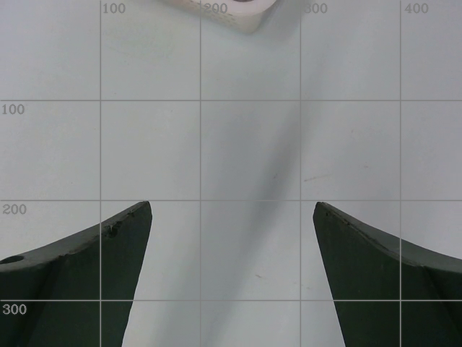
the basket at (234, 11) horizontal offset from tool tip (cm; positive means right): 0.6
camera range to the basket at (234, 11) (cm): 28.9
